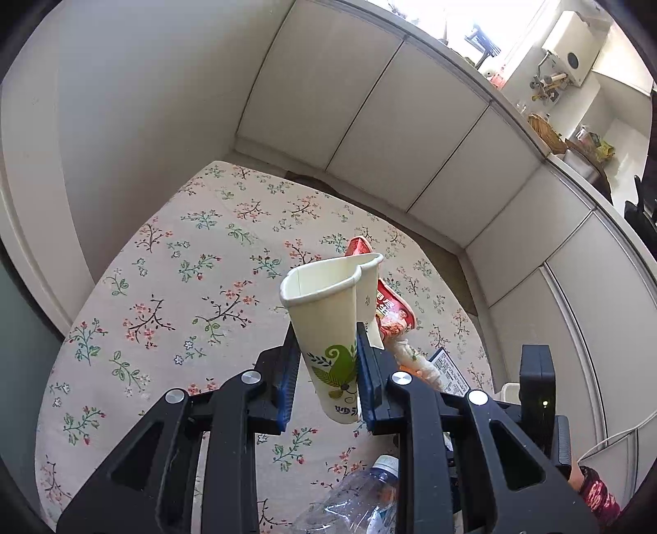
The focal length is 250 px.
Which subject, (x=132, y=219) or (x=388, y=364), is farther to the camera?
(x=132, y=219)

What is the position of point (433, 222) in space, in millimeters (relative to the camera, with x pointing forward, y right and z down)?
(1105, 487, -221)

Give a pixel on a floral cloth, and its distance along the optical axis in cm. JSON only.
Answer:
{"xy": [173, 296], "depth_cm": 22.5}

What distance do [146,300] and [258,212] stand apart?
0.679 feet

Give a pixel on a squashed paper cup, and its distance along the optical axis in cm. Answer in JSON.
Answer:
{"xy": [325, 325], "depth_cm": 8.8}

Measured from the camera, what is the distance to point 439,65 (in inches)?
23.93

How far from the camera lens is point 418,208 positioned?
3.474 feet

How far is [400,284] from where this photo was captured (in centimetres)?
40.6

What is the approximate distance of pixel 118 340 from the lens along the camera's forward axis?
0.547ft

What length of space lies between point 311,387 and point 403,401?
192 millimetres

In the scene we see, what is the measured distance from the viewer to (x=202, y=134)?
0.579 meters

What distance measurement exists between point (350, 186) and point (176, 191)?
0.695 m

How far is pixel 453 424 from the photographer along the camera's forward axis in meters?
0.062

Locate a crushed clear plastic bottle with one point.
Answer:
(357,501)

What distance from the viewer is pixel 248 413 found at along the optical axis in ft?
0.209

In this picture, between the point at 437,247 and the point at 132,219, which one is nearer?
the point at 132,219

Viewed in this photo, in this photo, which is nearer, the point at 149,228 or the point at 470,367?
the point at 149,228

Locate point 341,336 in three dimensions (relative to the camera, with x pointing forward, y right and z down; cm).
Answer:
(9.1, 0.5, 2.5)

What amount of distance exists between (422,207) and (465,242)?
338 mm

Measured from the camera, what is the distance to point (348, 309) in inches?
3.56
